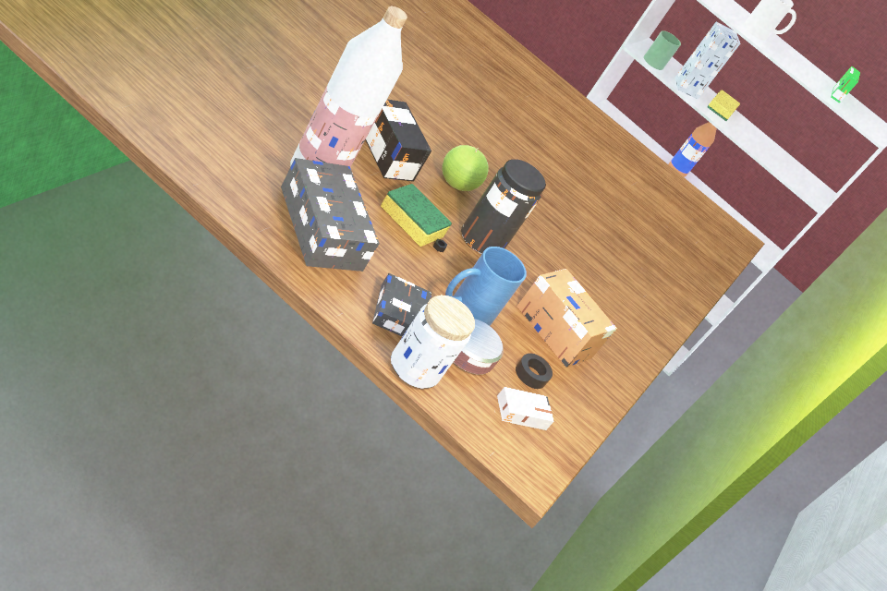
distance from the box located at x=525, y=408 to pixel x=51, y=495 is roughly 1.1 m
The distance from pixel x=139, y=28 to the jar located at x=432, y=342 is 0.8 m.
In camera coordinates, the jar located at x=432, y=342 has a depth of 1.4 m.
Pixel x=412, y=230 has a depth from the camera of 1.7 m.
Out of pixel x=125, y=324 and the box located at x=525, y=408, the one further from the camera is pixel x=125, y=324.
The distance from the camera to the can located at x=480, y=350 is 1.5 m.
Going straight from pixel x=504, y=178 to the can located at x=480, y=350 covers 0.3 m.
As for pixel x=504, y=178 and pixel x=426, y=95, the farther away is pixel x=426, y=95.
